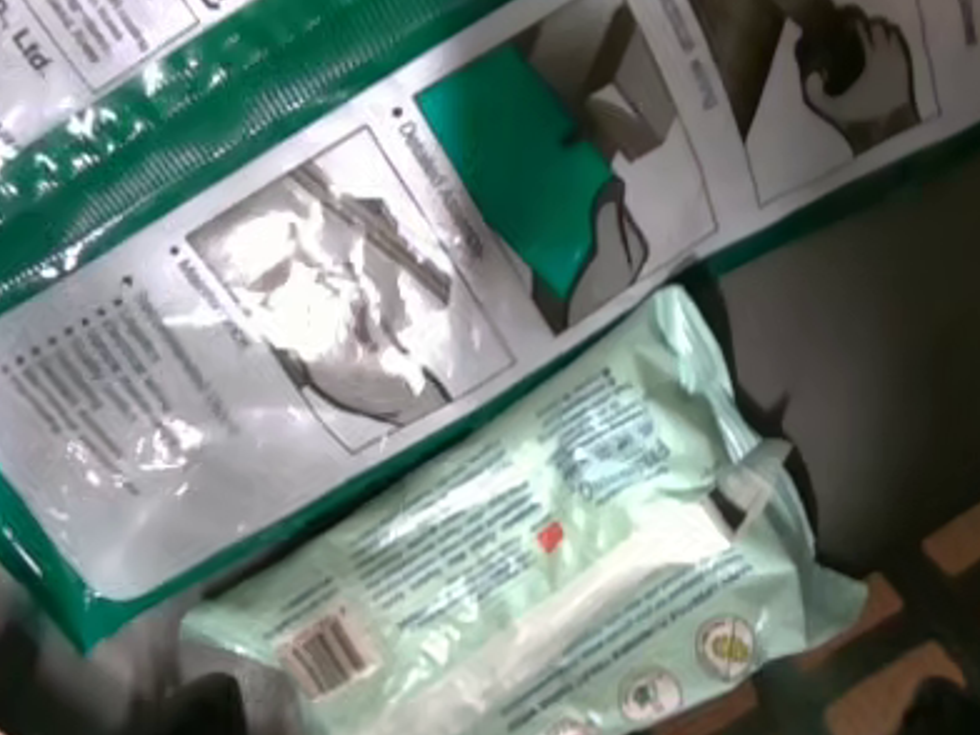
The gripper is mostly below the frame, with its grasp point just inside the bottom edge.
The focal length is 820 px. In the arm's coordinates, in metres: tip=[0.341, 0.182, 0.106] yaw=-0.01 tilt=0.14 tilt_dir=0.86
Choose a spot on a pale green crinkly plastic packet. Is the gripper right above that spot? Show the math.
Pale green crinkly plastic packet: pixel (541, 606)
Going straight down, the gripper lands at: (531, 482)
Error right in the picture ~ 0.001 m
Error up in the picture ~ -0.026 m
Picture right, in the arm's axes = (cos(yaw), sin(yaw)) = (cos(-0.01), sin(-0.01)) = (1.000, -0.010)
Picture up, in the arm's axes = (-sin(yaw), cos(yaw)) = (0.010, 1.000)
Move = error right * picture right + error up * picture up = 0.001 * (1.000, -0.010) + (-0.026) * (0.010, 1.000) = (0.001, -0.026) m
New position = tip + move = (0.341, 0.182) + (0.001, -0.026) = (0.342, 0.156) m
Length of the move = sqrt(0.001**2 + (-0.026)**2) = 0.026 m
Lined up (within 0.02 m)? 0.026 >= 0.02, so no
